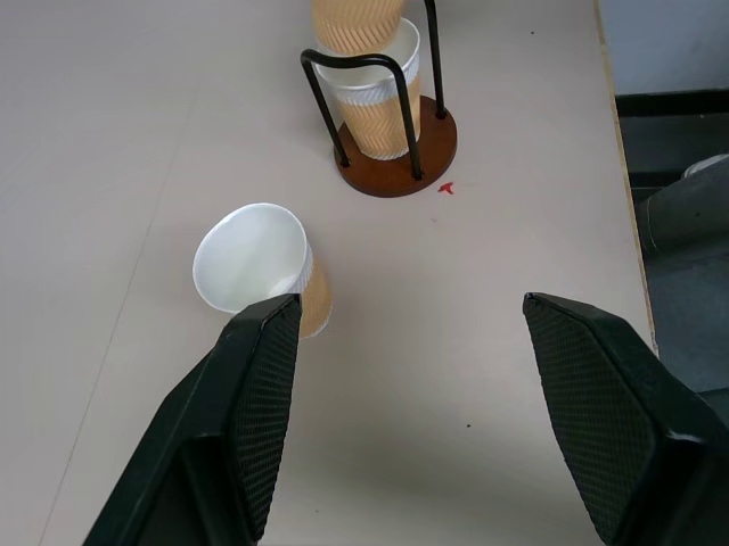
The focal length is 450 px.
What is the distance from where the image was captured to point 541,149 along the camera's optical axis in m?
0.355

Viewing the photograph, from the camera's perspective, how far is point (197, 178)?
1.359ft

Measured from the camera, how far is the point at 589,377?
0.247 feet

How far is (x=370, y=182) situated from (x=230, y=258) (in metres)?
0.133

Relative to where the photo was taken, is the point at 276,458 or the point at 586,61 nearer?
the point at 276,458

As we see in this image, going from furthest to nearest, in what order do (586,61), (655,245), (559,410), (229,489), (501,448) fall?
(655,245), (586,61), (501,448), (559,410), (229,489)

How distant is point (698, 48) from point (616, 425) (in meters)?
1.090

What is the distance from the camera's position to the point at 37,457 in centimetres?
33.5

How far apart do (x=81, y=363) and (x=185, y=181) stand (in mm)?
179

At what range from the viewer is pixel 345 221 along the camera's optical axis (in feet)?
1.194

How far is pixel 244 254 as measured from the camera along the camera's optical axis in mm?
300

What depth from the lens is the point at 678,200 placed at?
50.9 centimetres

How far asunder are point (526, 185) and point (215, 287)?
0.782 ft

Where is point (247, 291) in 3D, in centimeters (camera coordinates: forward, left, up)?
(30.6, 7.9, -1.1)

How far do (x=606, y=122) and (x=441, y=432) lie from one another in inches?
10.72

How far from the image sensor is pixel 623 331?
0.075 metres

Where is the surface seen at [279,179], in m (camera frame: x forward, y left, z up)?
(0.393, 0.074, 0.084)

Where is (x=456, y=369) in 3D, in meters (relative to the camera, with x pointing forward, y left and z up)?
(0.301, -0.061, -0.063)

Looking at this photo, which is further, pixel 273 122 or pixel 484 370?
pixel 273 122

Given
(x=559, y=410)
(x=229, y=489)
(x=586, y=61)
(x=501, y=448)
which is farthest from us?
(x=586, y=61)

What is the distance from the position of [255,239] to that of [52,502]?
24.0cm

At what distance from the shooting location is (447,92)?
0.394 meters

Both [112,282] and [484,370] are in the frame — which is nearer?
[484,370]
